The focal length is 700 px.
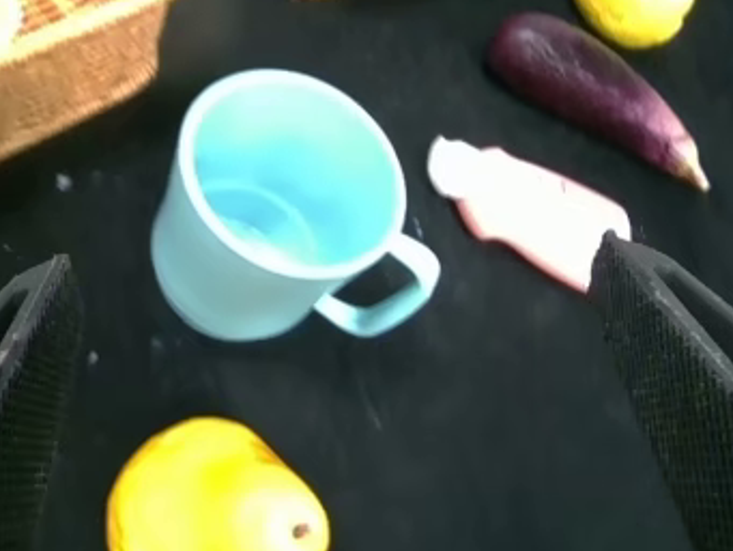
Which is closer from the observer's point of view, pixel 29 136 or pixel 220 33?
pixel 29 136

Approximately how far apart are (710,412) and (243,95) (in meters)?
0.188

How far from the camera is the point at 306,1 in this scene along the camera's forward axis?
1.308ft

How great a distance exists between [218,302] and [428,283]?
0.253ft

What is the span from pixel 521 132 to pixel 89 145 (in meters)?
0.255

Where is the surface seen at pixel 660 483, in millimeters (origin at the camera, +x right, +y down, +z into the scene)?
(149, 107, 374)

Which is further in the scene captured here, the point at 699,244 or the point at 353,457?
the point at 699,244

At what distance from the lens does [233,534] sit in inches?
7.97

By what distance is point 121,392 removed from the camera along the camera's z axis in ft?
0.883

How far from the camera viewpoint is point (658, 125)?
0.447 meters

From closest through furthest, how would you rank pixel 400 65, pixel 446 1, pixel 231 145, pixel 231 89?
1. pixel 231 89
2. pixel 231 145
3. pixel 400 65
4. pixel 446 1

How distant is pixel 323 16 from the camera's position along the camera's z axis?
0.400 meters

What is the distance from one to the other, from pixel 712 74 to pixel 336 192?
1.284ft

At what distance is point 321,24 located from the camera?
1.304 ft

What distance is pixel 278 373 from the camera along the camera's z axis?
304mm

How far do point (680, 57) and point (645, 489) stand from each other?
1.067ft

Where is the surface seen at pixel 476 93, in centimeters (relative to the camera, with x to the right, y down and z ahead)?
(6.4, -10.9, 43.0)

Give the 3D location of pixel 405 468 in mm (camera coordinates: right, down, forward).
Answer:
(16, 86, 313)

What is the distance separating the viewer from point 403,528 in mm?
301

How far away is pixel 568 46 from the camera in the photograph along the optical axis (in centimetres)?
42.6

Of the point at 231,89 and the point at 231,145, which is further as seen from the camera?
the point at 231,145

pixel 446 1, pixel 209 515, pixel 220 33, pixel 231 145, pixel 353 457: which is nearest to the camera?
pixel 209 515

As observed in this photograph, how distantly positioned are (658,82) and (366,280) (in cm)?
29.5
